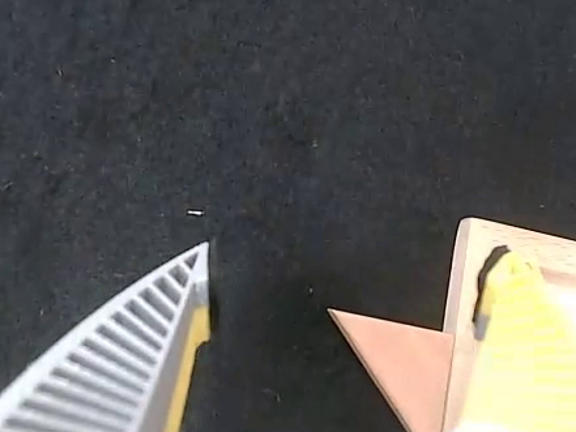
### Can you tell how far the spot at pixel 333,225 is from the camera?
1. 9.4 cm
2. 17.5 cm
2

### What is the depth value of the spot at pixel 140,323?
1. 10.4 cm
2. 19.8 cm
1

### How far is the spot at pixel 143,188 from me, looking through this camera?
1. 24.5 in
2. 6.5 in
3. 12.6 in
2

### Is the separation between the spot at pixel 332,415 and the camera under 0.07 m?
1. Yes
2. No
2

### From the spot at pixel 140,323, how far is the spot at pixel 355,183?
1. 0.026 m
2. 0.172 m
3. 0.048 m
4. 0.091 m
4

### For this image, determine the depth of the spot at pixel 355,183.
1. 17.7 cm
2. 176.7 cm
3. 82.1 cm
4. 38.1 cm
1

